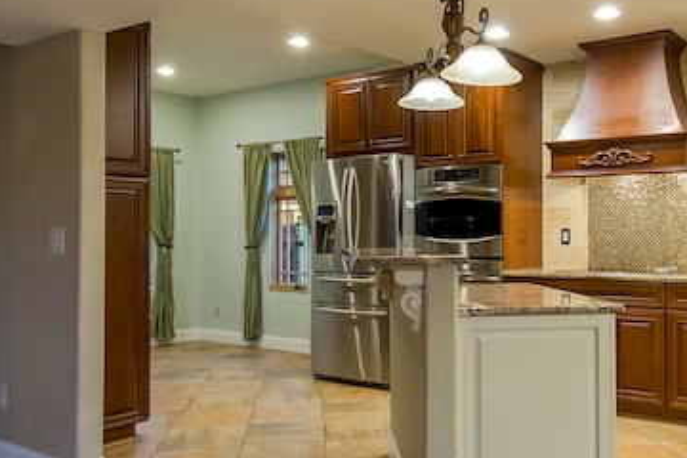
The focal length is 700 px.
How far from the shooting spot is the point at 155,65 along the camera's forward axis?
637 cm

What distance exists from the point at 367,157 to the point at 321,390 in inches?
69.3

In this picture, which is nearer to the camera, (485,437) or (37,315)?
(485,437)

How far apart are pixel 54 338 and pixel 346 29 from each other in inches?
97.7

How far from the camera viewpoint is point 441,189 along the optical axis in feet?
16.2

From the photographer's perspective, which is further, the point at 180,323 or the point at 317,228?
the point at 180,323

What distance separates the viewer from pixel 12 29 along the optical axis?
3353 millimetres

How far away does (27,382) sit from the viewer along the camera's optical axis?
3.52 metres

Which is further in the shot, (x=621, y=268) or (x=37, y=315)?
(x=621, y=268)

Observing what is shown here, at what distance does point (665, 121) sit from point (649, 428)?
1884 mm

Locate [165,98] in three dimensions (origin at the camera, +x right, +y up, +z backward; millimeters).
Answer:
(-1776, 1326, -7473)

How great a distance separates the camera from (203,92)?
24.4ft

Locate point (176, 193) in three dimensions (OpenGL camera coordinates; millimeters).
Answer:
(-1700, 363, -7606)

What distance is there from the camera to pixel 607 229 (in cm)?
474

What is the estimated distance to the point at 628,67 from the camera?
439cm

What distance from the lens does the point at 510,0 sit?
3842 millimetres

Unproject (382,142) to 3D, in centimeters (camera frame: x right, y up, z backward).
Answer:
(31, 67, -541)

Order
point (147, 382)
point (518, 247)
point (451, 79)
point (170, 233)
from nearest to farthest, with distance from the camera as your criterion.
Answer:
point (451, 79) < point (147, 382) < point (518, 247) < point (170, 233)

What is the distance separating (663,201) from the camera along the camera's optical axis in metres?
4.50

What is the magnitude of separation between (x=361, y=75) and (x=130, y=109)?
6.98 ft

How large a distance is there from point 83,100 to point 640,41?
3.29m

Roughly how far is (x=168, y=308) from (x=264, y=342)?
1050 mm

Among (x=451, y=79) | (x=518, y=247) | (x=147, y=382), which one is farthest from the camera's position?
(x=518, y=247)
